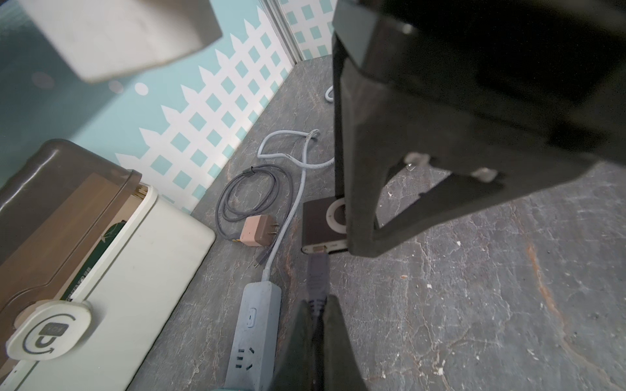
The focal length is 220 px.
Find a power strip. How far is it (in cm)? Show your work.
Location: (253, 352)
Edge pixels: (235, 332), (276, 340)
Apparent size = √((276 - 235)² + (340 - 332)²) = 42 px
True size ≈ 4.9 cm
Distance = focal length × true size / apparent size = 220 × 4.9 / 42 = 25.7 cm
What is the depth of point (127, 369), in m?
0.301
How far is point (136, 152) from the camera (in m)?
0.426
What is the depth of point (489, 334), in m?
0.185
